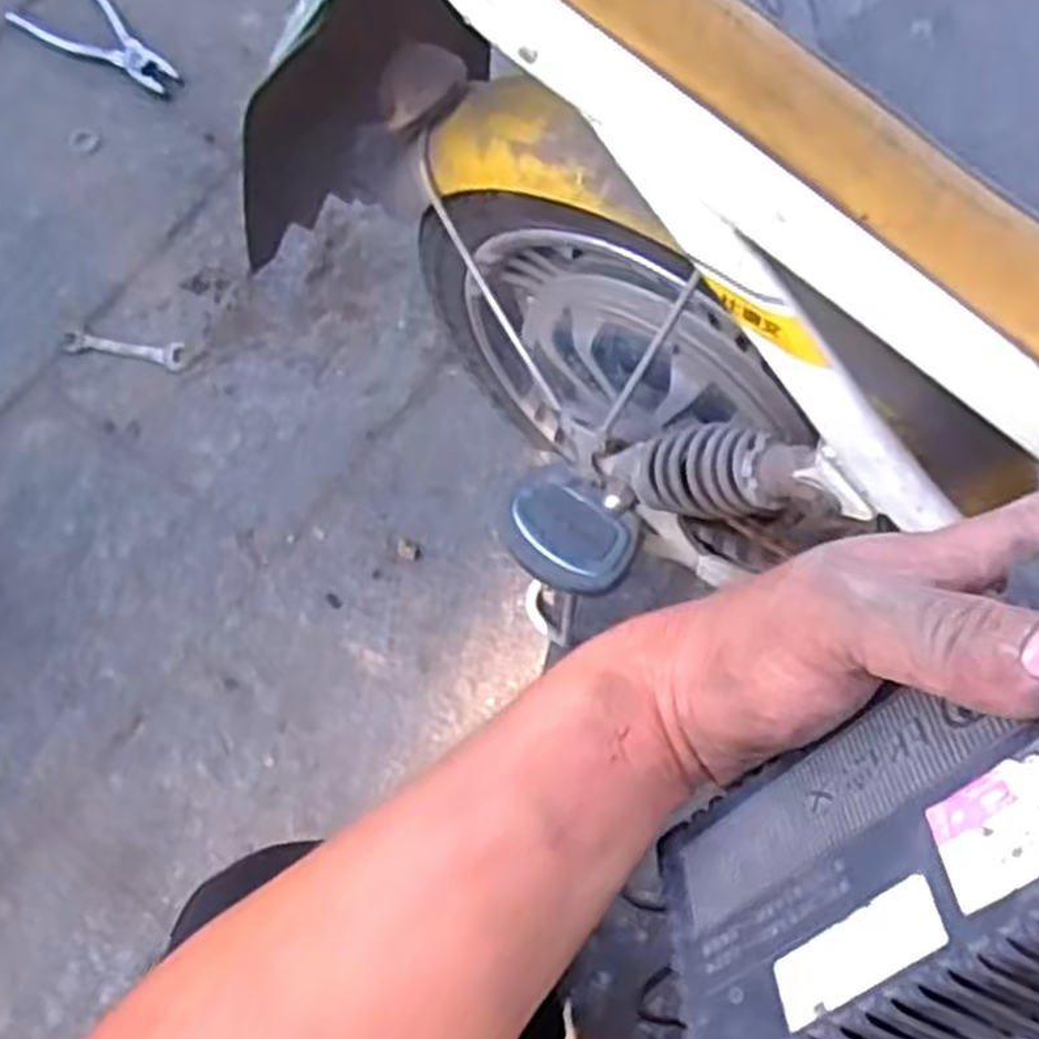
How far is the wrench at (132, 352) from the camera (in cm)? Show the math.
Opposite edges: (62, 343), (187, 358)
Actual size across the view: about 12.0 cm
Size in pixels = sqrt((187 - 62)^2 + (358 - 343)^2) = 126 px
Focal length: about 1010 px
Distance = focal length * actual size / size in pixels = 1010 * 12.0 / 126 = 96.2 cm
